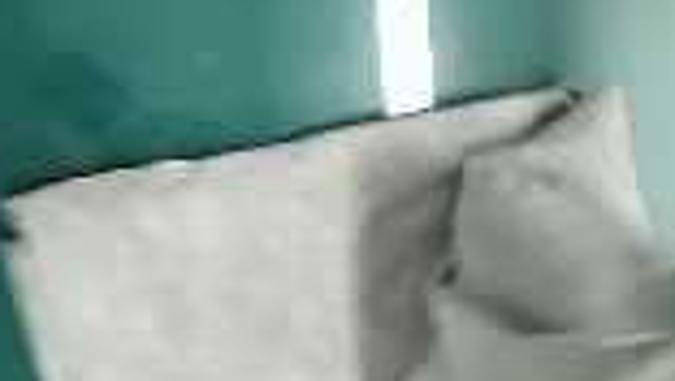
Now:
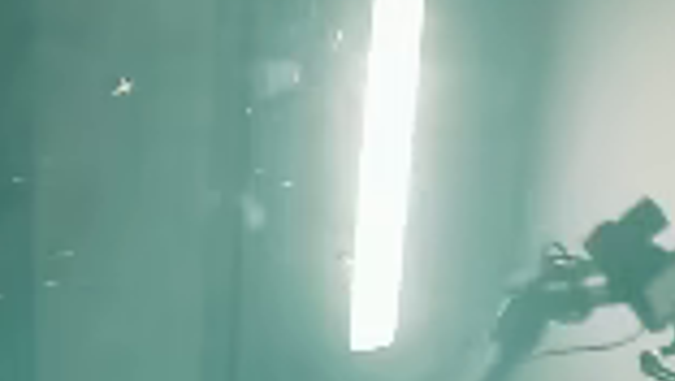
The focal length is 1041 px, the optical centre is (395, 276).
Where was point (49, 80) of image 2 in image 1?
out of view
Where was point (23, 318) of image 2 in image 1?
out of view
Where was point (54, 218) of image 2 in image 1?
out of view
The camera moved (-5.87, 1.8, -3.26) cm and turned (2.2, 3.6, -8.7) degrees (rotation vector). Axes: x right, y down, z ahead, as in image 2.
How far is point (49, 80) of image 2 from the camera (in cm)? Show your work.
Match in image 1: out of view, so can't triangulate
Depth by eye ≈ 35.4 cm
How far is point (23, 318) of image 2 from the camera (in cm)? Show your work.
Match in image 1: out of view, so can't triangulate
Depth by eye ≈ 36.9 cm
